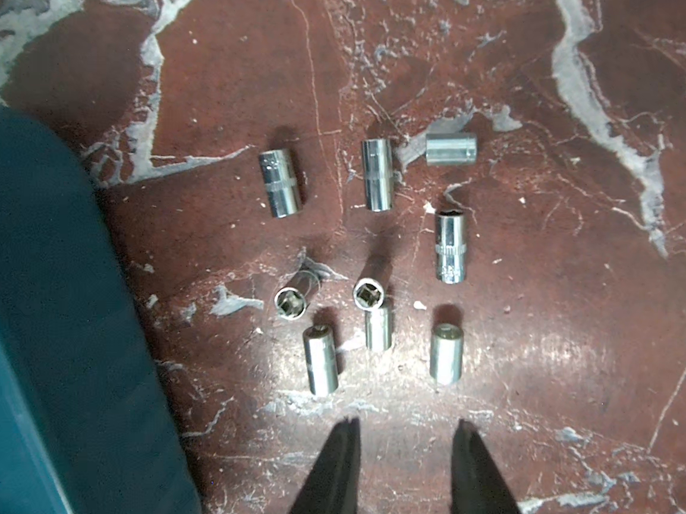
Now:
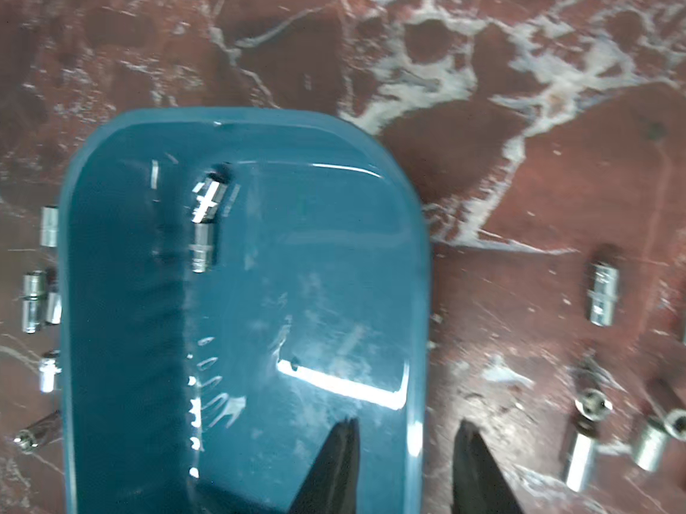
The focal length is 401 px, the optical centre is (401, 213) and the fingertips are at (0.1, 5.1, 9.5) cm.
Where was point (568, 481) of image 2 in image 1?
[316, 389]
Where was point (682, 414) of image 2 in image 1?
[366, 284]
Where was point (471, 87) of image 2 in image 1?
out of view
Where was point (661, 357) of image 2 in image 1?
[369, 231]
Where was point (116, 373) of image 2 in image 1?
out of view
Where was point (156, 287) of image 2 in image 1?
out of view
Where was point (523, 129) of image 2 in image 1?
[151, 25]
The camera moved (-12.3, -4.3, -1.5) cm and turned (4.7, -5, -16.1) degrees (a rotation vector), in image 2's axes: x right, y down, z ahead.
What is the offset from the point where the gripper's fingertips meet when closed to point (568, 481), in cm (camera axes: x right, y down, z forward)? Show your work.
In image 1: (316, 389)
Lens distortion: small
With the camera's turn undone = (316, 389) rotated by (-4.7, 5, 16.1) degrees = (299, 399)
Disparity in x = 299 - 568 = -269 px
Pixels from centre = 299 - 401 = -102 px
Depth = (focal length * move right - pixels from centre * move ahead) / disparity = (401 * (-12.3) - (-102) * (-1.5)) / (-269) = (-4932.3 - 153) / (-269) = -5085.3 / (-269) = 18.9 cm
Right of the camera ~ 7.9 cm
Down from the camera ~ 11.8 cm
Offset = (right, down, depth) - fingertips = (7.9, 11.8, 18.9) - (0.1, 5.1, 9.5) = (7.8, 6.7, 9.4) cm
Would the fingertips close on that exact spot? no
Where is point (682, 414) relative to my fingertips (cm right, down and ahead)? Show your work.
In image 1: (366, 284)
Lens distortion: small
With the camera's turn undone = (366, 284) rotated by (-4.7, 5, 16.1) degrees = (377, 310)
Disparity in x = 377 - 682 = -305 px
Pixels from centre = 377 - 401 = -24 px
Depth = (focal length * move right - pixels from centre * move ahead) / disparity = (401 * (-12.3) - (-24) * (-1.5)) / (-305) = (-4932.3 - 36) / (-305) = -4968.3 / (-305) = 16.3 cm
Right of the camera ~ 11.4 cm
Down from the camera ~ 7.6 cm
Offset = (right, down, depth) - fingertips = (11.4, 7.6, 16.3) - (0.1, 5.1, 9.5) = (11.3, 2.5, 6.8) cm
Would the fingertips close on that exact spot? no
